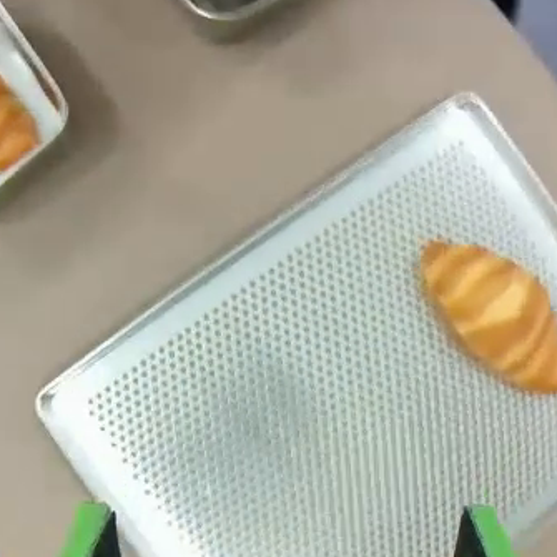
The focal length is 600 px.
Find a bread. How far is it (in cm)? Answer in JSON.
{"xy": [492, 305], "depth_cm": 38.7}
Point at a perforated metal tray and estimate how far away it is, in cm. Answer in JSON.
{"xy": [286, 433], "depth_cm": 42.7}
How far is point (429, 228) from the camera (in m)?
0.432
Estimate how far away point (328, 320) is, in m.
0.428
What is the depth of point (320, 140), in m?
0.430
